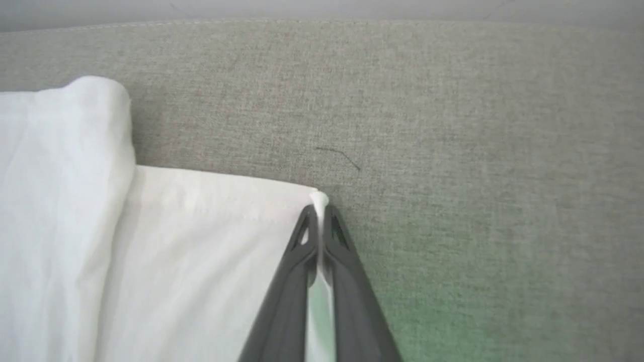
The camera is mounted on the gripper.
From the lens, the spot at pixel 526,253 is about 10 centimeters away.
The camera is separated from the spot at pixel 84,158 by 11 centimeters.
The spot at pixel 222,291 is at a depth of 11 centimeters.
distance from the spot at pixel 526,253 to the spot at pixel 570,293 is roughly 2 centimeters
